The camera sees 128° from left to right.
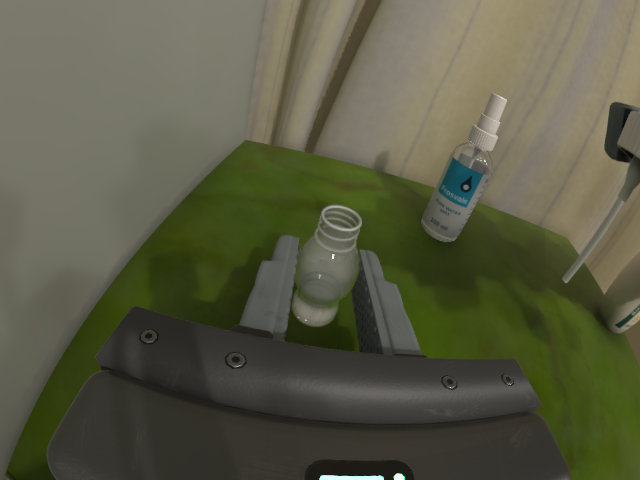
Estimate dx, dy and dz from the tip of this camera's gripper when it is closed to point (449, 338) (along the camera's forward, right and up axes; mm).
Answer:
(15, 82, -54)

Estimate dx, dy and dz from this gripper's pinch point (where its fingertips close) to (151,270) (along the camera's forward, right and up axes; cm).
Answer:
(0.9, -11.1, -0.9)

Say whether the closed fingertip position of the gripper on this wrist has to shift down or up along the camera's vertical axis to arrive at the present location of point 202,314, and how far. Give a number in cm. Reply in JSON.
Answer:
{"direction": "down", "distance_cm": 3.1}

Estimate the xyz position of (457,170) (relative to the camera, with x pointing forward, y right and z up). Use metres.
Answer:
(0.213, 0.113, 0.057)

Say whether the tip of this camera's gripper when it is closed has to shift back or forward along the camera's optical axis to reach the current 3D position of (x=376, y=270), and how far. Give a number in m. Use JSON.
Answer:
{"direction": "back", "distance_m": 0.022}

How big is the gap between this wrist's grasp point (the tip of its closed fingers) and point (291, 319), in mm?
40

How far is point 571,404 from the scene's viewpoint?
129 mm

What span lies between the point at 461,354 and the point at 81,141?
25.3 centimetres

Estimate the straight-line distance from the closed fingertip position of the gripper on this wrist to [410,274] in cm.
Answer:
8.8

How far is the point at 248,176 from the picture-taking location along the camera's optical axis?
10.70 inches

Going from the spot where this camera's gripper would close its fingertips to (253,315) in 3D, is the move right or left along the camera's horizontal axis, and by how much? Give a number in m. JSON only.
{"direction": "left", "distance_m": 0.024}

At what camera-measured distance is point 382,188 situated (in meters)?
0.309

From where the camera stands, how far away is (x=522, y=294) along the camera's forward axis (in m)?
0.216

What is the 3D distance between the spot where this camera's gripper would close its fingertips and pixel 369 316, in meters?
0.054

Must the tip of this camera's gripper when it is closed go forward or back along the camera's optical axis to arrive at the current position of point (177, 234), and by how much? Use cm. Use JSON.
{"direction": "forward", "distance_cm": 3.8}

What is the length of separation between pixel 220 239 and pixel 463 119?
313mm

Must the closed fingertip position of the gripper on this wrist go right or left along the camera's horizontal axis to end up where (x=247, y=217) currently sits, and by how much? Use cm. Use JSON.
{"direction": "left", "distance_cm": 6.0}

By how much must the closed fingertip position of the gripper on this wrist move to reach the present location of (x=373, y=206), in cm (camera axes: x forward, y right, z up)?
(12.1, 4.9, 4.3)

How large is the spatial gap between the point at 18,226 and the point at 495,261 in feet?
1.158

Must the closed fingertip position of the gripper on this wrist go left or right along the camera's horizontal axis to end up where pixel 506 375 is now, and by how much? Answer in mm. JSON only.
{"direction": "right", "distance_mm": 49}
